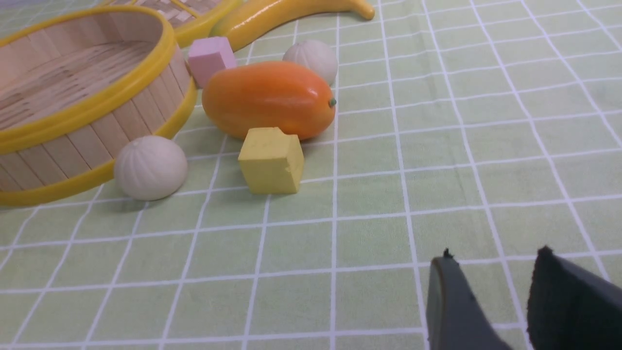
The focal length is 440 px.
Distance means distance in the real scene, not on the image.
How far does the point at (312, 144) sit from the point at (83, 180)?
roughly 186 millimetres
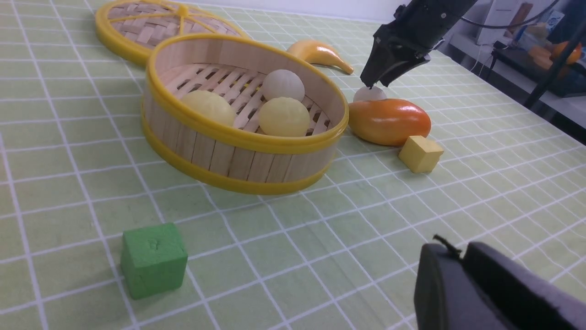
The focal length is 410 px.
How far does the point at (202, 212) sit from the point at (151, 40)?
roughly 289 millimetres
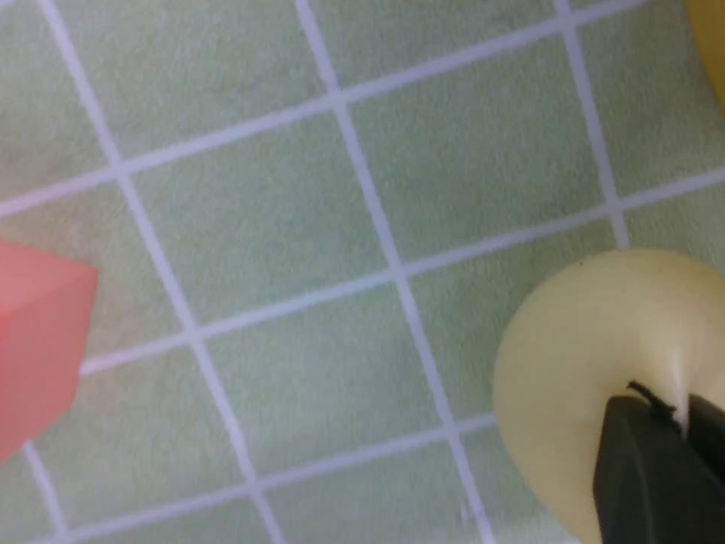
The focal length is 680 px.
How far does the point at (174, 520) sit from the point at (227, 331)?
roughly 50 millimetres
